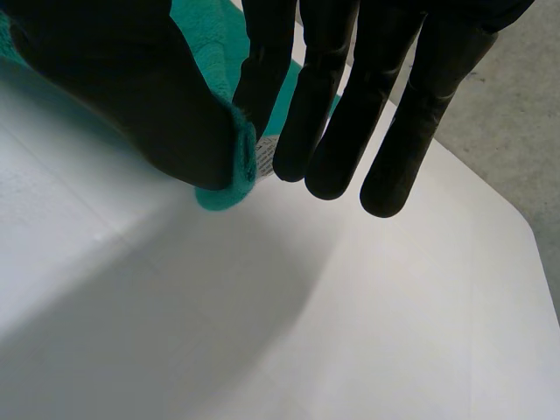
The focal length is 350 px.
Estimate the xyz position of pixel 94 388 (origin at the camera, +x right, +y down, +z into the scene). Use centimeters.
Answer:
(-6.7, 6.7, 12.6)

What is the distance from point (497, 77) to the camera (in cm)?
51.2

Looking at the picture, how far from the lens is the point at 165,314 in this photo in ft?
0.509

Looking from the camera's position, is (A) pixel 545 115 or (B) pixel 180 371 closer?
(B) pixel 180 371

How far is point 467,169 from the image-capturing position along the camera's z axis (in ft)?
1.867

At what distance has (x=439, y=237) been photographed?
34.6 cm

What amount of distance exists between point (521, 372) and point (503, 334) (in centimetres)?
3.1

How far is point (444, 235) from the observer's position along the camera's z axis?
0.353 meters

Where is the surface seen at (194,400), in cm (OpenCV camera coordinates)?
(-3.4, 8.0, 14.1)

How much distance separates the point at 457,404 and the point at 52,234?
0.254 m

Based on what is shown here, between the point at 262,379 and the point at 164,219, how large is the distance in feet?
0.313

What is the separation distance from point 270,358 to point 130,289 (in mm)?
75

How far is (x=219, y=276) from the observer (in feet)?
0.598

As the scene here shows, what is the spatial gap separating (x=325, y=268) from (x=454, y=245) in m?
0.195

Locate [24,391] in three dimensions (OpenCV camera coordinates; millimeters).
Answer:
(-85, 63, 116)

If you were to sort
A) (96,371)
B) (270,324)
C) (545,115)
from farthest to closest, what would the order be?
1. (545,115)
2. (270,324)
3. (96,371)

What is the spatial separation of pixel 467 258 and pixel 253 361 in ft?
0.920

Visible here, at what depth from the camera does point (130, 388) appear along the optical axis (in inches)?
5.20

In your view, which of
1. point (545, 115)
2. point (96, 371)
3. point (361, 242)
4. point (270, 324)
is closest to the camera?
point (96, 371)

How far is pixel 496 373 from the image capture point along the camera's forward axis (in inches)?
10.34

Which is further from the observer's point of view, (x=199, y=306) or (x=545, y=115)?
(x=545, y=115)

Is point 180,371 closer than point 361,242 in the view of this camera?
Yes

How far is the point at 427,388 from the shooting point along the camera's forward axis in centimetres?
21.4
